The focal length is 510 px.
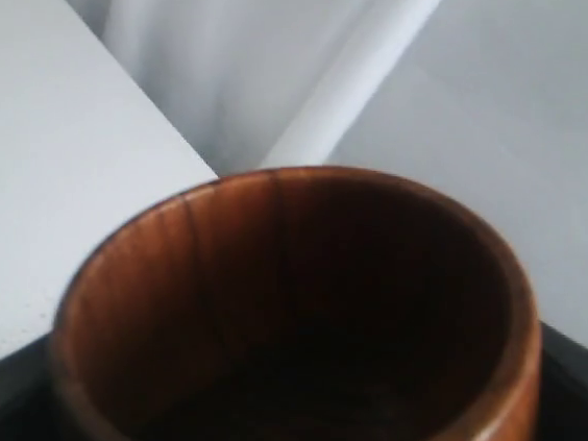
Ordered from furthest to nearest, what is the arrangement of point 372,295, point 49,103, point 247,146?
point 247,146, point 49,103, point 372,295

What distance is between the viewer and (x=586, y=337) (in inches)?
20.44

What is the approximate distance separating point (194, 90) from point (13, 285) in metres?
0.403

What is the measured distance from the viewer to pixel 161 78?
0.762 m

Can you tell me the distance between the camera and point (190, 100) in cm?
75.1

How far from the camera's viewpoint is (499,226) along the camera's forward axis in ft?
1.802

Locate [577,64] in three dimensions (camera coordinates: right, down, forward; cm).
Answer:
(25.4, -14.0, 46.0)

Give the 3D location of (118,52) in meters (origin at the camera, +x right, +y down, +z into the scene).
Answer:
(-0.259, -0.248, 0.757)

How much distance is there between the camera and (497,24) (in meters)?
0.493

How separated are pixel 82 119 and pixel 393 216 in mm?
584

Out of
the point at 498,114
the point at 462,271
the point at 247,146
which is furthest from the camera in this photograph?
the point at 247,146

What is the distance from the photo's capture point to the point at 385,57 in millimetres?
524

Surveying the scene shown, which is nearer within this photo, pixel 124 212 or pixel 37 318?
pixel 37 318

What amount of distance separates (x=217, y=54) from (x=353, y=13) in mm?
235

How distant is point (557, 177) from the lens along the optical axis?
499mm

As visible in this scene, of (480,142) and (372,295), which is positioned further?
(480,142)

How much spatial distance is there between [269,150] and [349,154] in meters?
0.104

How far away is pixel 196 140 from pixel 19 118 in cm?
25.0

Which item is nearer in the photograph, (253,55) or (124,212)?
(124,212)

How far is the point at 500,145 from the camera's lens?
52.6 cm

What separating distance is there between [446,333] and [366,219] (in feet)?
0.094

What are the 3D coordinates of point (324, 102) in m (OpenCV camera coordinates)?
(0.034, -0.132, 0.570)

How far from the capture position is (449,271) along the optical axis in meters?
0.102
